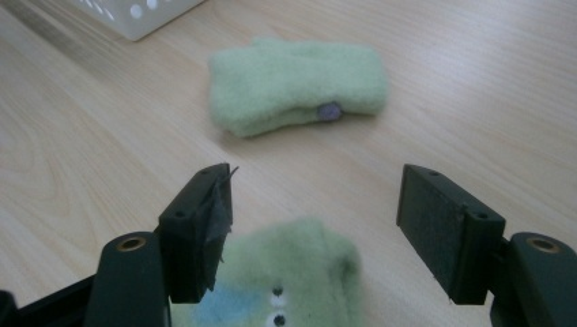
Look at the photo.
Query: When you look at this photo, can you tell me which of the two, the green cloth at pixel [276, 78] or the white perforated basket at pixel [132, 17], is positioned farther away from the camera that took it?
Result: The white perforated basket, by depth.
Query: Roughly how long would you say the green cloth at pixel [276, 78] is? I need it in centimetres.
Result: Maybe 11.1 centimetres.
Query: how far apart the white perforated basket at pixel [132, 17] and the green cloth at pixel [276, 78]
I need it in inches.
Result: About 5.3 inches.
